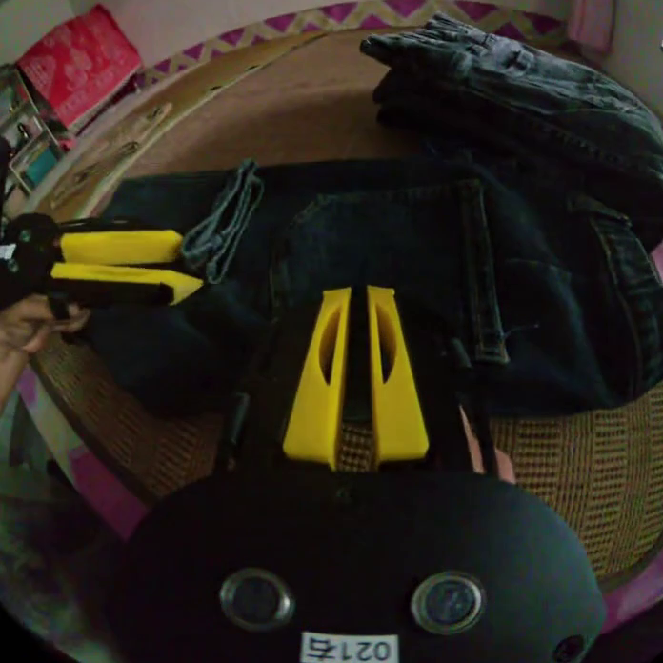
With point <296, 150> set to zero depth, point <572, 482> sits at -23.5 cm.
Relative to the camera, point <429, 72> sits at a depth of 19.9 cm.
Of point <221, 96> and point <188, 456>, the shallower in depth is point <188, 456>.
